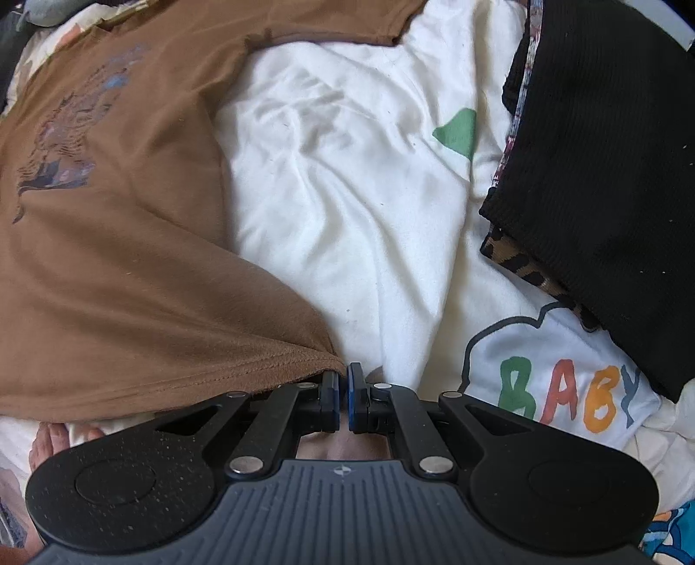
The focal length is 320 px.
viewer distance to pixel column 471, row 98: 20.2 centimetres
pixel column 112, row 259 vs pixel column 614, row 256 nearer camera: pixel column 614, row 256
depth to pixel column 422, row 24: 24.0 centimetres
